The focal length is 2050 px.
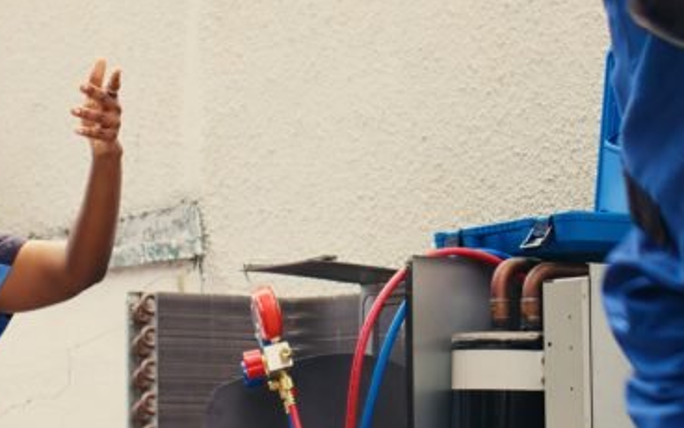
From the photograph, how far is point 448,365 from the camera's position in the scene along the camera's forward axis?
11.0 feet

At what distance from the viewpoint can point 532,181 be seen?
4420 millimetres

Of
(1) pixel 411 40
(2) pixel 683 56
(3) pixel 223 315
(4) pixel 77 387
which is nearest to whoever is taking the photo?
(2) pixel 683 56

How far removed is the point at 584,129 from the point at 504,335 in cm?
111

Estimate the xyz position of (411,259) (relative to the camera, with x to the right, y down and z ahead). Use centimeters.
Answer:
(11, 7, 335)

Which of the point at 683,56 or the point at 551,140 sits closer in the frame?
the point at 683,56

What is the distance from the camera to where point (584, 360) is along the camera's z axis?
10.2 ft

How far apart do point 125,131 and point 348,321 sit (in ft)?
7.04

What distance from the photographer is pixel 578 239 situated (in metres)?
3.30

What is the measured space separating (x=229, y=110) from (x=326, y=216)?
0.58 metres

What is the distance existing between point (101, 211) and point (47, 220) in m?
2.69

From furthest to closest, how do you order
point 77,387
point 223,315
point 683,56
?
1. point 77,387
2. point 223,315
3. point 683,56

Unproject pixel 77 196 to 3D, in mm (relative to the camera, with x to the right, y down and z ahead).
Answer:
(-796, -54, 6147)

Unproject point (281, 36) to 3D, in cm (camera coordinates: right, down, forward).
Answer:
(-16, -46, 535)

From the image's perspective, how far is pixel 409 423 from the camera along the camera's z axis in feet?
10.7

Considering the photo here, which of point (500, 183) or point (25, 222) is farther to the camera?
point (25, 222)

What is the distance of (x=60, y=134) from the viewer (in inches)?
247

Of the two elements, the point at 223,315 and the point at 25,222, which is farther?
the point at 25,222

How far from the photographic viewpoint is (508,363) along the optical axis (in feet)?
10.6

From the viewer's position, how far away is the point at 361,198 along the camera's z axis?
16.4ft

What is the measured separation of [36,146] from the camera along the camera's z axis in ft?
21.0

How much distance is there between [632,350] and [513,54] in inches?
92.9

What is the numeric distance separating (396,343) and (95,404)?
228 centimetres
